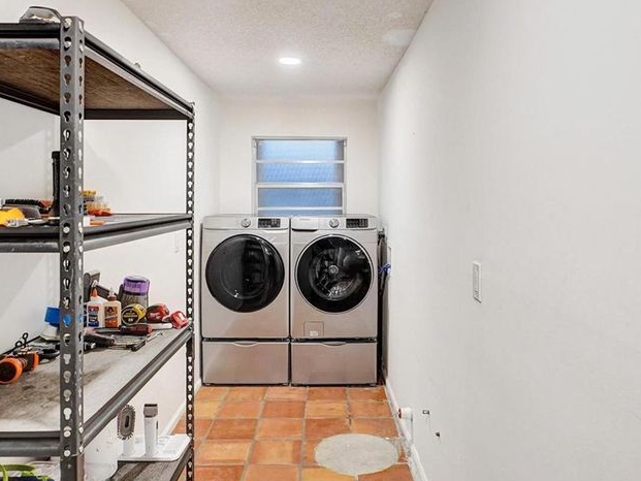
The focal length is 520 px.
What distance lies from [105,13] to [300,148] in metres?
2.78

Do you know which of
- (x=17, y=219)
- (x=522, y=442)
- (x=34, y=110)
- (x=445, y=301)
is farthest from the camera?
(x=445, y=301)

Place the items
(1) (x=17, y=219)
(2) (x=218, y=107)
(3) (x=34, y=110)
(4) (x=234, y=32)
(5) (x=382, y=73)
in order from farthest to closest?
(2) (x=218, y=107), (5) (x=382, y=73), (4) (x=234, y=32), (3) (x=34, y=110), (1) (x=17, y=219)

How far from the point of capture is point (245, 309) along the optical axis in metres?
4.11

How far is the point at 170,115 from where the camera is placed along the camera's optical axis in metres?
1.93

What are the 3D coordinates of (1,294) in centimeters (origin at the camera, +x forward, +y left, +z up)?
(154, 92, -15)

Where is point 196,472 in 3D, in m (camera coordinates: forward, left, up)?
(2.87, 0.65, -1.22)

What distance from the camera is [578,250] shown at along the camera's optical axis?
3.45 ft

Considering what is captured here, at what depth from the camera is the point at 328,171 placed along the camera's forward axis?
492 cm

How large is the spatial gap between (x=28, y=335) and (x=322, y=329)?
8.66 feet

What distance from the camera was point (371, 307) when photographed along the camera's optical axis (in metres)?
4.10

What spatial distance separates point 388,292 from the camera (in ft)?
13.3

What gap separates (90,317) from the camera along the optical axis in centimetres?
183

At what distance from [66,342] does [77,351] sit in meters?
0.03

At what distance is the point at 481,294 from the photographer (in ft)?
5.52

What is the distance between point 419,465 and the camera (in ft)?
8.98

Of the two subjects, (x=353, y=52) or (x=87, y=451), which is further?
(x=353, y=52)

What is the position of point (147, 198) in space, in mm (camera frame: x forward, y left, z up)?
(2833, 935, 232)

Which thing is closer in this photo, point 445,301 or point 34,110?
point 34,110

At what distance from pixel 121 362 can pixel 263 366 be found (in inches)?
108

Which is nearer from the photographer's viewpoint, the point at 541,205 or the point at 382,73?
the point at 541,205

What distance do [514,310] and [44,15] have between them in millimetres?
1328

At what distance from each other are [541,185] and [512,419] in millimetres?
665
